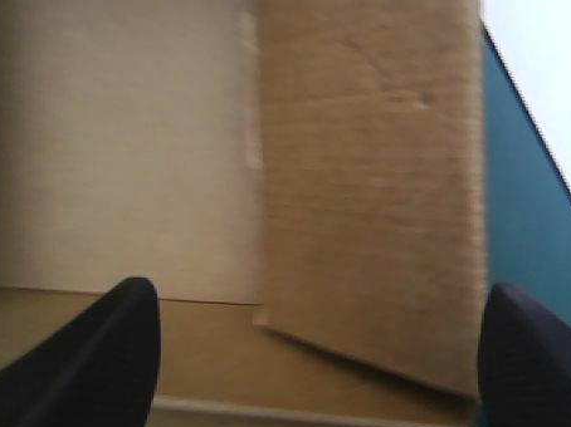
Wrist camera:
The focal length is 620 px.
In this photo, of the point at (57, 256) and the point at (511, 411), the more distant one is the point at (57, 256).
The 3D distance between the point at (63, 290) and the point at (57, 256) comes to 0.016 meters.
The actual distance between the point at (242, 32) and the point at (60, 293) is close to 0.143 meters.
Along the camera's viewing axis, the point at (60, 293) is 0.289 meters out.
In camera coordinates, the point at (63, 290) has a depth of 0.289 meters.
In this image, the depth of the point at (492, 72) is roughly 0.255 meters.
